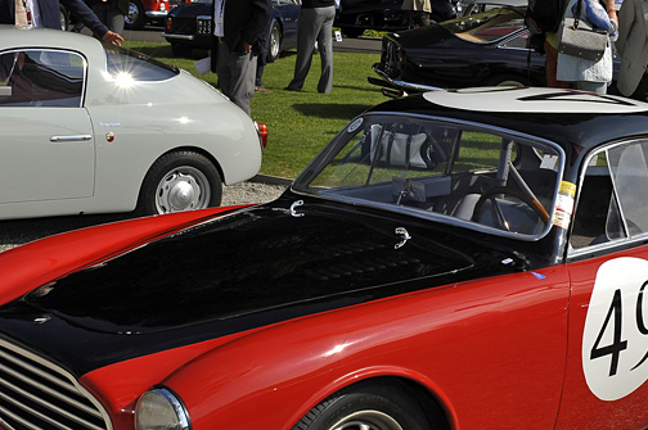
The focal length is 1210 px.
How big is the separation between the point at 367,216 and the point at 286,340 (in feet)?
4.15

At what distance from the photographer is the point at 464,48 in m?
13.4

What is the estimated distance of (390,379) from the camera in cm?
363

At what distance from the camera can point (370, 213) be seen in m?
4.70

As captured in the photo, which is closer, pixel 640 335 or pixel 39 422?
pixel 39 422

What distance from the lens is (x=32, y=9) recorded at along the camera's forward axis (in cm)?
933

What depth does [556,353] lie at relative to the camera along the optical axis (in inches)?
161

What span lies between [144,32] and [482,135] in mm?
19527

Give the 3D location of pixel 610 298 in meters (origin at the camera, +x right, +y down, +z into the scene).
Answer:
(1.00, 0.29, 4.26)

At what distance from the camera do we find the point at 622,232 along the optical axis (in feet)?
14.8

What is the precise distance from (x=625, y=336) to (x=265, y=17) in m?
6.44

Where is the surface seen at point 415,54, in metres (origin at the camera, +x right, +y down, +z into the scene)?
(1.02, -1.79, 13.53)

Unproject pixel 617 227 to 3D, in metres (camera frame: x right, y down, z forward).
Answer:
(1.08, 0.05, 4.49)

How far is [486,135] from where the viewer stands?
4.65 meters

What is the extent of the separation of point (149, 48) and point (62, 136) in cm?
1265

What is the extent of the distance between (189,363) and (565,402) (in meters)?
1.42

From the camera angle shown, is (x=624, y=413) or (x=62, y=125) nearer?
(x=624, y=413)

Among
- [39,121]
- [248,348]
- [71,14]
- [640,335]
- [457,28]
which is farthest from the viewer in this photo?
[457,28]

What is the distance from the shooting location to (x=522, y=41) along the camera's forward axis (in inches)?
519

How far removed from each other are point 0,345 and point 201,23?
14976mm

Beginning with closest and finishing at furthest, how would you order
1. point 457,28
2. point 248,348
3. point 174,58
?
1. point 248,348
2. point 457,28
3. point 174,58

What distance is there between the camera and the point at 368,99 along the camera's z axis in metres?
14.9

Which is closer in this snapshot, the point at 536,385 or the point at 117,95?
the point at 536,385
